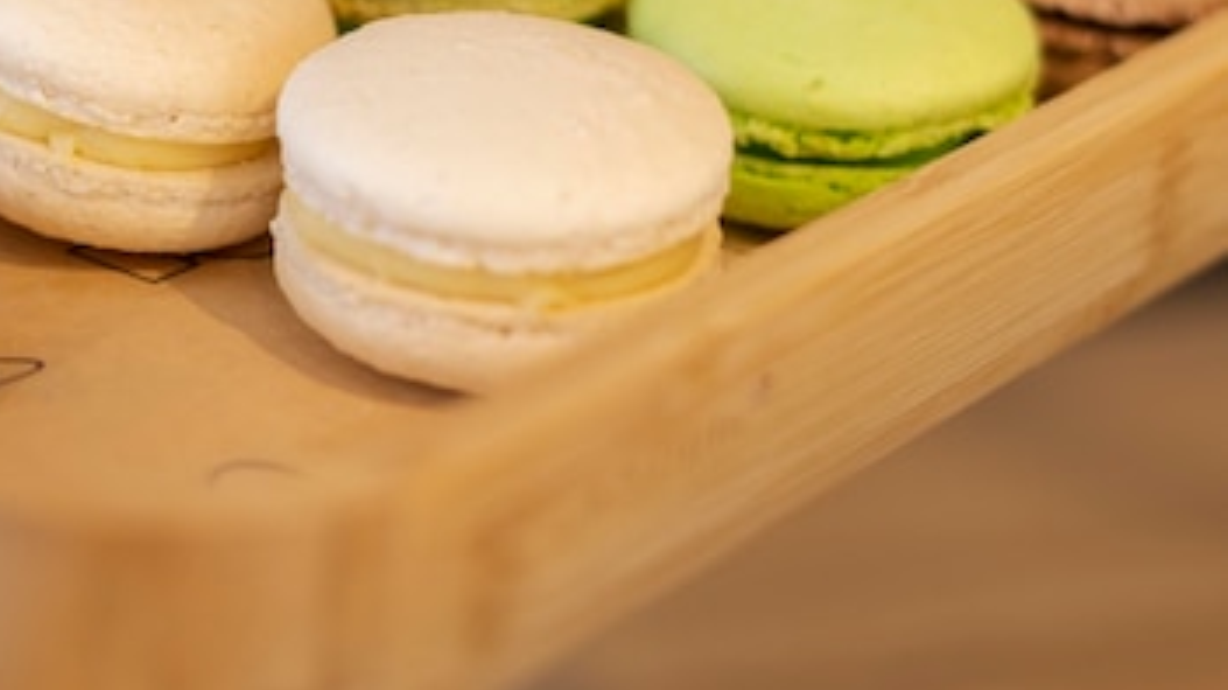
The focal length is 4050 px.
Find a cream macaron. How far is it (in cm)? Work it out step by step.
Pixel: (491, 190)
Edges: (274, 225), (732, 148)
Apparent span = √((732 - 274)² + (225 - 148)²) = 464 px
True span ≈ 4.5 cm
Depth = focal length · true span / apparent span = 4050 · 4.5 / 464 = 39.3 cm
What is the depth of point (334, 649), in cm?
34.2
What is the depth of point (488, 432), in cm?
34.7
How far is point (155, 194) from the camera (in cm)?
41.2
